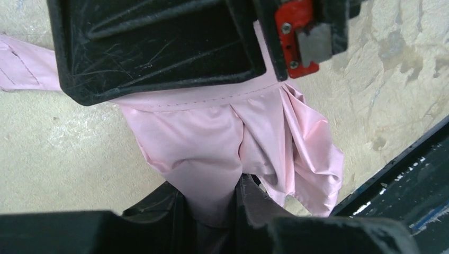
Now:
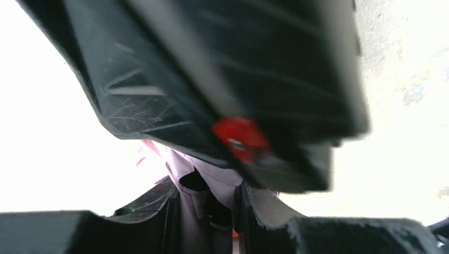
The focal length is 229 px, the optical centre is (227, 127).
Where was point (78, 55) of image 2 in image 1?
moved
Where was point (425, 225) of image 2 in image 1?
[370, 176]
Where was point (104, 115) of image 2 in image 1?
moved
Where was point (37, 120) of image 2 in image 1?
out of view
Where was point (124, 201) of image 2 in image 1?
hidden
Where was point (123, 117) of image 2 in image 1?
moved
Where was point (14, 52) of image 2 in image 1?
out of view
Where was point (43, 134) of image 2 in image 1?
out of view
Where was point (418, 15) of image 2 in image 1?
out of view
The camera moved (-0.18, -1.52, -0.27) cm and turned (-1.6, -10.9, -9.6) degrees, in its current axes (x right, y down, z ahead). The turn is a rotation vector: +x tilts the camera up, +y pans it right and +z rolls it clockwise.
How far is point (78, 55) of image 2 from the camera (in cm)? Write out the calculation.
Match in image 1: it moved, so can't triangulate
Depth by eye ≈ 6.5 cm
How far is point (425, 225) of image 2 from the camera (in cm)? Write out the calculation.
Match in image 1: (370, 176)
Lens distortion: small
Without the rotation = (370, 176) rotated by (1.6, 10.9, 9.6) degrees = (426, 207)
Parallax in y = 207 - 225 = -18 px
Pixels from centre = 207 - 127 = 80 px
Depth = (focal length · move down - pixels from centre · move ahead) / parallax = (229 · (-1.52) - 80 · (-0.27)) / (-18) = (-348.08 - (-21.6)) / (-18) = -326.48 / (-18) = 18.1 cm
